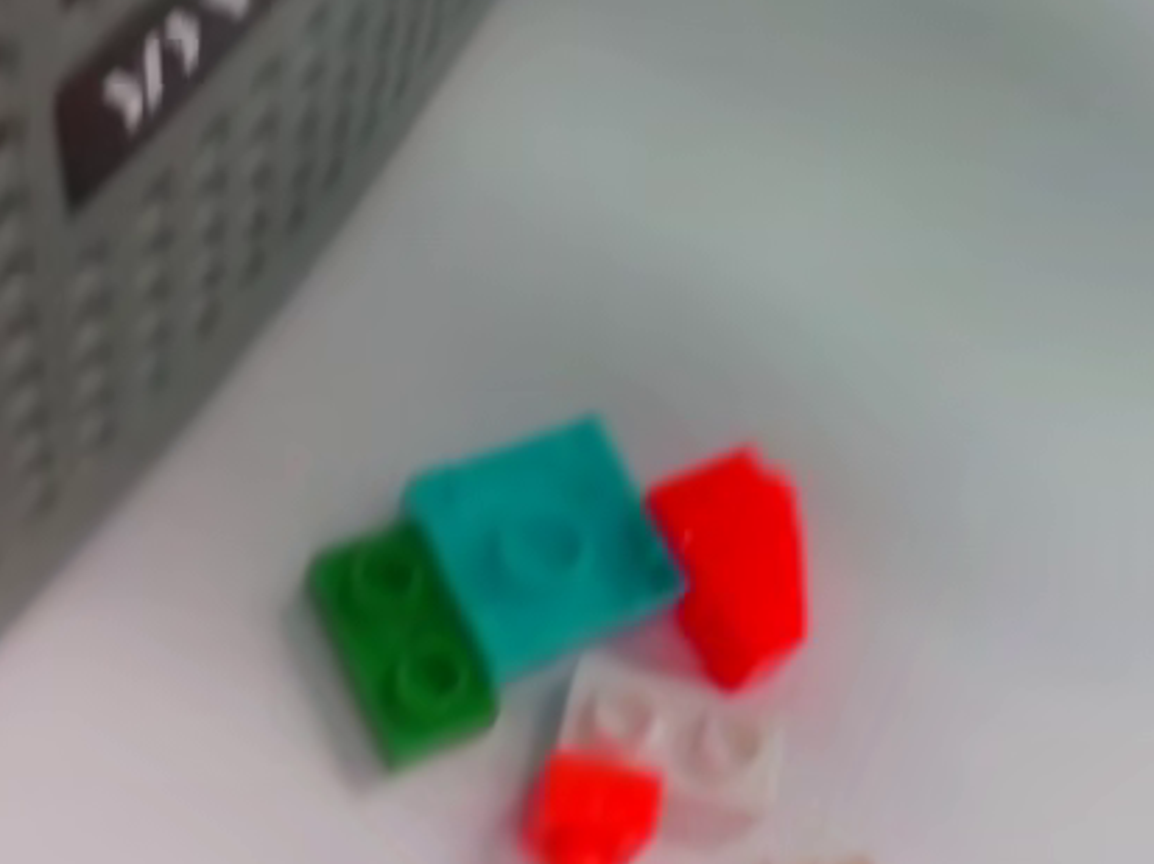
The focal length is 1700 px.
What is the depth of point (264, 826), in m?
0.219
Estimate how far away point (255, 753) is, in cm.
22.3
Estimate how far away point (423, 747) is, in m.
0.225
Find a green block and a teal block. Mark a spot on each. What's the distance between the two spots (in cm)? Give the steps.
Green block: pixel (403, 641), depth: about 23.0 cm
Teal block: pixel (543, 552), depth: about 24.3 cm
Difference in the image plane: about 1.9 cm
Depth difference = 24.3 - 23.0 = 1.3 cm
Straight-line distance = sqrt(difference in the image plane^2 + depth difference^2) = sqrt(1.9^2 + 1.3^2) = 2.3 cm
